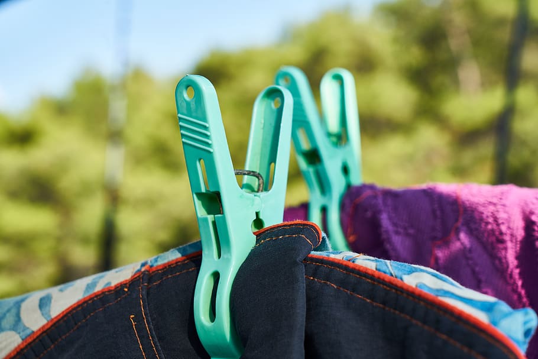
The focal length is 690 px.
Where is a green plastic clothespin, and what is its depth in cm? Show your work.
Location: (325, 144)
Opposite edges: (321, 78), (337, 249)
Size in pixels = sqrt((337 - 321)^2 + (249 - 78)^2) = 172 px
Physical size ≈ 6.4 cm
Depth = focal length * physical size / size in pixels = 690 * 6.4 / 172 = 25.7 cm
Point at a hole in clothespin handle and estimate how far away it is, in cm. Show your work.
Location: (213, 296)
Opposite edges: (211, 322), (216, 271)
Size in pixels = sqrt((216 - 211)^2 + (322 - 271)^2) = 51 px
Physical size ≈ 1.5 cm
Depth = focal length * physical size / size in pixels = 690 * 1.5 / 51 = 20.3 cm
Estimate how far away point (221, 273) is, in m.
0.194
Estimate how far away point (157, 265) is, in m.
0.214
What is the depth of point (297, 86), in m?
0.252
